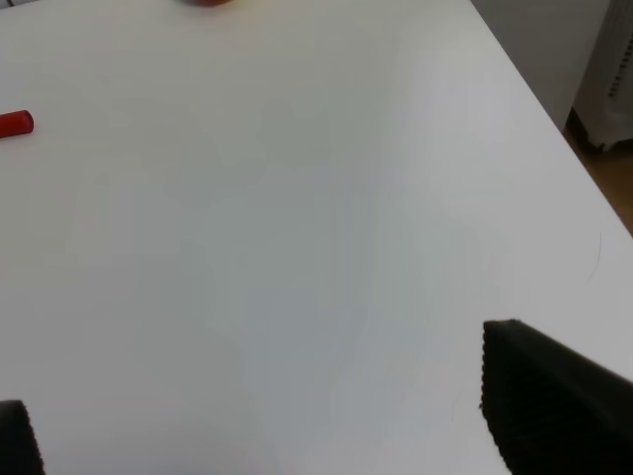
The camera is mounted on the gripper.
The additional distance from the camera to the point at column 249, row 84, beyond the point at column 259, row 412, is 177 millimetres.
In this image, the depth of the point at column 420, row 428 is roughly 319 millimetres.
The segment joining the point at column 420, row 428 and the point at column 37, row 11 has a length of 511 millimetres.
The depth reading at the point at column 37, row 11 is 596 millimetres.
